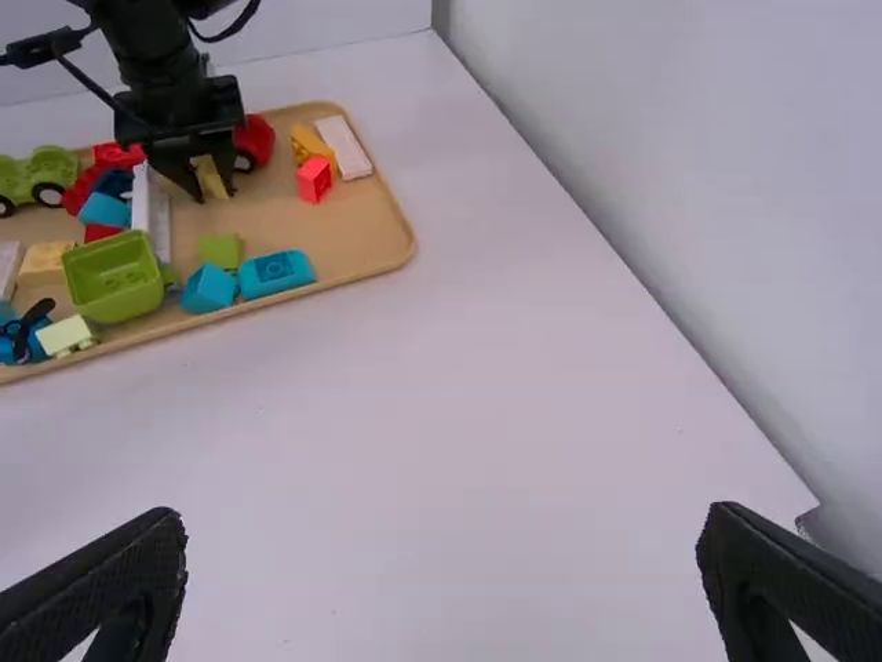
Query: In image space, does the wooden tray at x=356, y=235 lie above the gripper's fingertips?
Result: yes
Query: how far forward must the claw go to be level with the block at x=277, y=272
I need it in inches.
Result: 14.2
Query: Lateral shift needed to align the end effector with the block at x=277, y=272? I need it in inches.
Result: 5.6 to the left
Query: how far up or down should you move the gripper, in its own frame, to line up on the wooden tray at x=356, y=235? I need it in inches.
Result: 2.5 down
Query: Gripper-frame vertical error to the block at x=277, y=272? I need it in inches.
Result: 3.0 down
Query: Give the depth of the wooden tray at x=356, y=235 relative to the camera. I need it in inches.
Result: 20.2
